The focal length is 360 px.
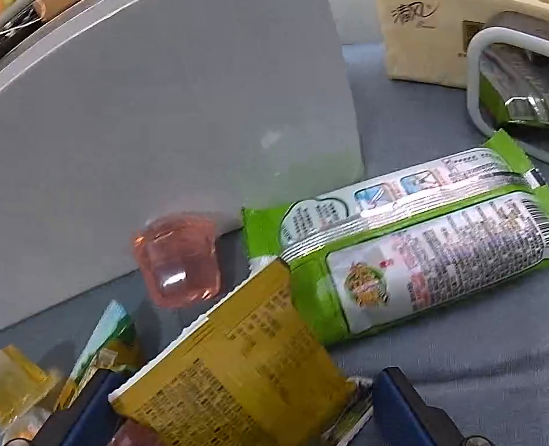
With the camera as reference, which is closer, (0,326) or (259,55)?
(259,55)

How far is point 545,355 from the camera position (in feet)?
0.334

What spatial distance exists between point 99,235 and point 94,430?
0.105 m

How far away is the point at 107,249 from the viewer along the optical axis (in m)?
0.168

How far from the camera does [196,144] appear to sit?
0.464 feet

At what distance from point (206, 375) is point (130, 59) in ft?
0.353

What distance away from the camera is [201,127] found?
13.7cm

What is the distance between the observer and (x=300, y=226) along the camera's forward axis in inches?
6.09

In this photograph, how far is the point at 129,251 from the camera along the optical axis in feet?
0.568

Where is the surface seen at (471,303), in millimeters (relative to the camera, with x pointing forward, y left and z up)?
(125, -79, -29)

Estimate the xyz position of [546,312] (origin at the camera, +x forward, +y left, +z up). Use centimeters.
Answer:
(11.2, -11.2, -3.0)

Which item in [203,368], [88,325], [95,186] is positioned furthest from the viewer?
[88,325]

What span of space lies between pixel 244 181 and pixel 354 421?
10.9 cm

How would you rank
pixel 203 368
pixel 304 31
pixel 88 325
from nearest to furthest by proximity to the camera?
pixel 203 368 < pixel 304 31 < pixel 88 325

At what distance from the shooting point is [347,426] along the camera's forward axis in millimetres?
105

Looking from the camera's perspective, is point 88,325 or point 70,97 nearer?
point 70,97

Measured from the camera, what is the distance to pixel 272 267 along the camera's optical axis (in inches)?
4.26

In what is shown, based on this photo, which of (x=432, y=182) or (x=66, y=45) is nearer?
(x=66, y=45)

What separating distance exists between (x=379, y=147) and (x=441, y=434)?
15.6 cm

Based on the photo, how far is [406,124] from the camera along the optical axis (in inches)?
7.94

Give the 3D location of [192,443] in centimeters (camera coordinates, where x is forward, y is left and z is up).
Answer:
(8.9, 2.4, -6.4)

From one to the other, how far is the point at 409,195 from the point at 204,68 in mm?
97

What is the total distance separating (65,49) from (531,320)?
19.9cm
